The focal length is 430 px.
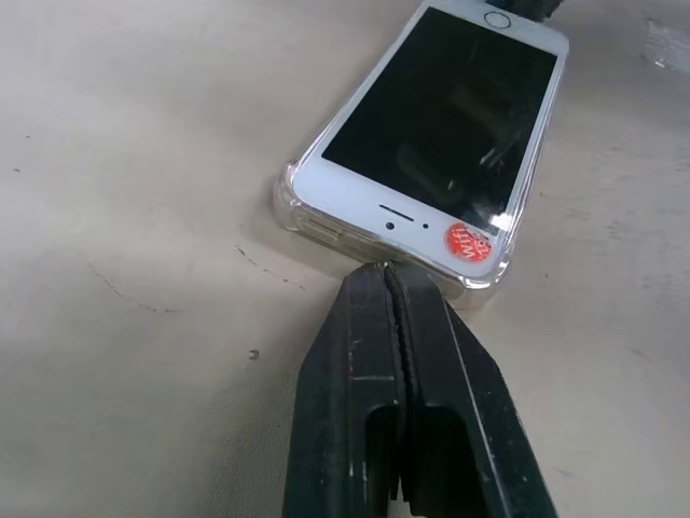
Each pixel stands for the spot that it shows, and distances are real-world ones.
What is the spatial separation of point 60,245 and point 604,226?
5.85 inches

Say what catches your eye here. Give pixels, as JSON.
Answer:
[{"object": "clear case", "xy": [289, 194]}]

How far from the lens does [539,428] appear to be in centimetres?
9.2

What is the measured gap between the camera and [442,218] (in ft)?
0.358

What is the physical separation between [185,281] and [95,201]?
0.109 ft

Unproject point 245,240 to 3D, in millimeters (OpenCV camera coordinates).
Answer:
(-25, -5, 108)

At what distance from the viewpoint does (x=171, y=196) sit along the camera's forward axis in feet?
0.362

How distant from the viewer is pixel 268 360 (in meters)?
0.093

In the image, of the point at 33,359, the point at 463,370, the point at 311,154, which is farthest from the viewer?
the point at 311,154

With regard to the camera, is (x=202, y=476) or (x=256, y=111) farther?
(x=256, y=111)

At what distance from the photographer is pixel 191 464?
80mm

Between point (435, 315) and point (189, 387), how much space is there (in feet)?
0.174

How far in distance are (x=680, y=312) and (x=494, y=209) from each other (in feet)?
0.193

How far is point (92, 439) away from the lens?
0.080 meters

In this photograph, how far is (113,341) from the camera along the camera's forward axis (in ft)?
0.296

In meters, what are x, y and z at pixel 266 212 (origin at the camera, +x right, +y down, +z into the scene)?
(-0.021, -0.013, 0.113)

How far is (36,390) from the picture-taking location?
0.083m

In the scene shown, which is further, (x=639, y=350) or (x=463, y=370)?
(x=639, y=350)
